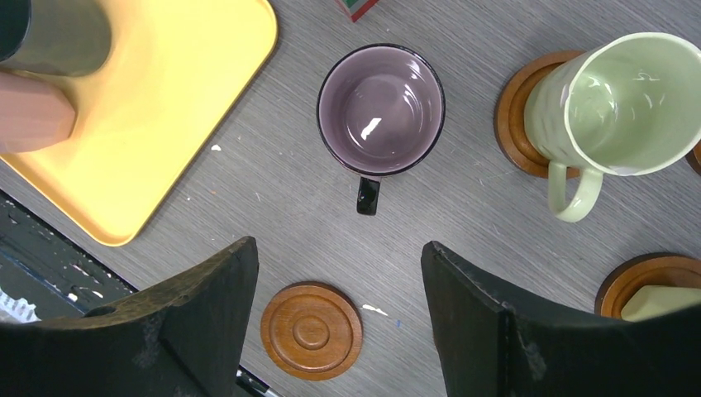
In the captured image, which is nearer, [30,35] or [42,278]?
[30,35]

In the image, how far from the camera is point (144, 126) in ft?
1.21

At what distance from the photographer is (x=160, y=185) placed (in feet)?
1.24

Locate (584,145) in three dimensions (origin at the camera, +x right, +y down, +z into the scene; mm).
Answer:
(208, -50, 308)

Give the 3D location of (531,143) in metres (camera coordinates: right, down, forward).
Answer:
(0.160, -0.051, 0.306)

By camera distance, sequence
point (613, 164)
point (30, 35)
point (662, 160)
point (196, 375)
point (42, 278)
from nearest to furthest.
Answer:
point (196, 375) < point (662, 160) < point (613, 164) < point (30, 35) < point (42, 278)

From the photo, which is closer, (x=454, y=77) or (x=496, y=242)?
(x=454, y=77)

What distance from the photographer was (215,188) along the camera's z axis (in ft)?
1.22

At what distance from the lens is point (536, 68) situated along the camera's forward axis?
0.30 m

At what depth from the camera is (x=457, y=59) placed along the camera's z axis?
32.1 centimetres

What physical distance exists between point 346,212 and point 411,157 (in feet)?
0.38

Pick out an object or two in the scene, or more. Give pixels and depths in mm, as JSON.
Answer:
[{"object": "pale yellow cup", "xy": [661, 301], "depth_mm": 292}, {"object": "mauve cup", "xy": [380, 107], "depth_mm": 328}, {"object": "light green cup", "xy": [623, 102], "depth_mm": 287}, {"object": "bare coaster", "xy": [310, 330], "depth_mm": 379}]

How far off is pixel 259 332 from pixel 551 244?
314 millimetres

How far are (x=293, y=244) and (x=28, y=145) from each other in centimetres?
26.7

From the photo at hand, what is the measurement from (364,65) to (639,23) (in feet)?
0.79

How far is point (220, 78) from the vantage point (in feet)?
1.14

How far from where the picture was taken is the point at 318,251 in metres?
0.37

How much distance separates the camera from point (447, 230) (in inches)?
13.75
